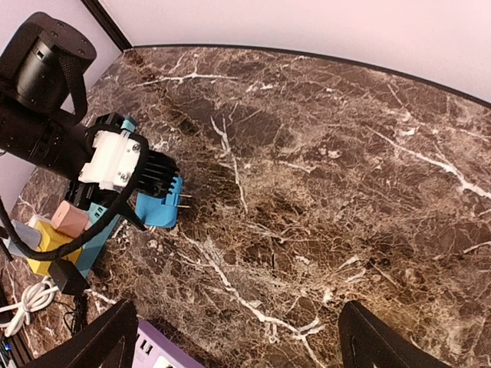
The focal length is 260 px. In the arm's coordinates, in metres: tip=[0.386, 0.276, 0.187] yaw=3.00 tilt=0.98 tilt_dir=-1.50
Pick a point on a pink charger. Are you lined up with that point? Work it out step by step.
Pink charger: pixel (70, 220)
Going straight down, the gripper lands at: (292, 315)
Gap right in the picture ≈ -0.286 m
Gap up in the picture ≈ 0.110 m
Picture right, in the arm's axes = (cos(yaw), sin(yaw)) = (cos(3.00), sin(3.00)) = (-0.990, 0.141)
Picture up, in the arm's axes = (-sin(yaw), cos(yaw)) = (-0.141, -0.990)
Move = gap right * picture right + gap up * picture up = -0.286 * (-0.990, 0.141) + 0.110 * (-0.141, -0.990) = (0.268, -0.149) m
New position = tip + move = (0.386, 0.276) + (0.268, -0.149) = (0.654, 0.127) m
Length of the move = sqrt(0.268^2 + (-0.149)^2) = 0.307 m
Lined up (within 0.02 m)? 0.307 >= 0.02, so no
